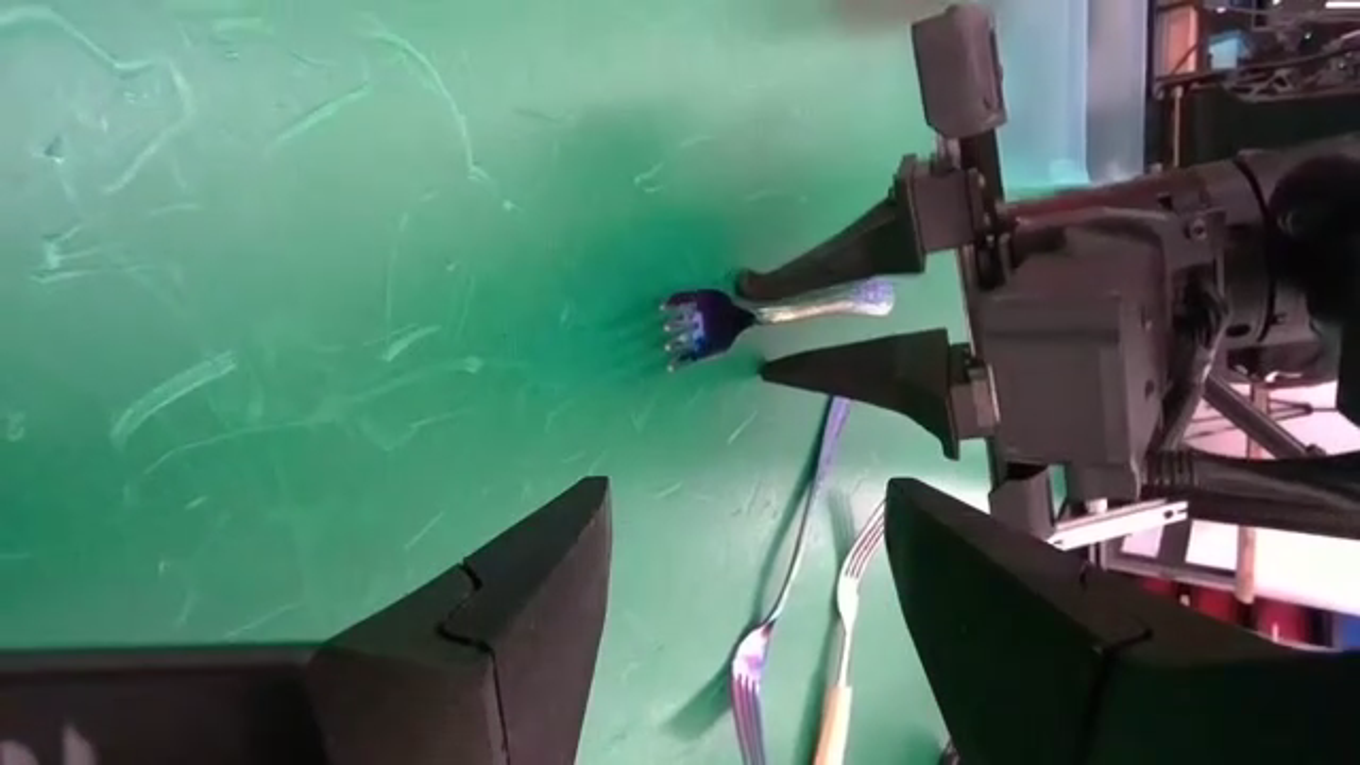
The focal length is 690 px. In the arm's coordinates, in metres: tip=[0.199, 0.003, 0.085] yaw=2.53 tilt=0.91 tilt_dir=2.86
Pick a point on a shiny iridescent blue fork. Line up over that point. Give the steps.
Shiny iridescent blue fork: at (710, 317)
Spot straight below the gripper: (433, 444)
Offset right in the picture ≈ 0.105 m
Offset up in the picture ≈ 0.032 m
Picture right, in the arm's axes = (cos(yaw), sin(yaw)) = (cos(2.53), sin(2.53)) = (-0.819, 0.574)
Picture up, in the arm's axes = (-sin(yaw), cos(yaw)) = (-0.574, -0.819)
Move = offset right * picture right + offset up * picture up = 0.105 * (-0.819, 0.574) + 0.032 * (-0.574, -0.819) = (-0.104, 0.034) m
New position = tip + move = (0.199, 0.003) + (-0.104, 0.034) = (0.095, 0.037) m
Length of the move = sqrt((-0.104)^2 + 0.034^2) = 0.109 m
Lined up before the move (within 0.02 m)? 0.109 >= 0.02, so no
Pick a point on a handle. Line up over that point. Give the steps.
Handle: at (834, 710)
Spot straight below the gripper: (433, 444)
Offset right in the picture ≈ 0.192 m
Offset up in the picture ≈ -0.152 m
Picture right, in the arm's axes = (cos(yaw), sin(yaw)) = (cos(2.53), sin(2.53)) = (-0.819, 0.574)
Picture up, in the arm's axes = (-sin(yaw), cos(yaw)) = (-0.574, -0.819)
Move = offset right * picture right + offset up * picture up = 0.192 * (-0.819, 0.574) + (-0.152) * (-0.574, -0.819) = (-0.070, 0.235) m
New position = tip + move = (0.199, 0.003) + (-0.070, 0.235) = (0.129, 0.238) m
Length of the move = sqrt((-0.070)^2 + 0.235^2) = 0.245 m
Lined up before the move (within 0.02 m)? 0.245 >= 0.02, so no
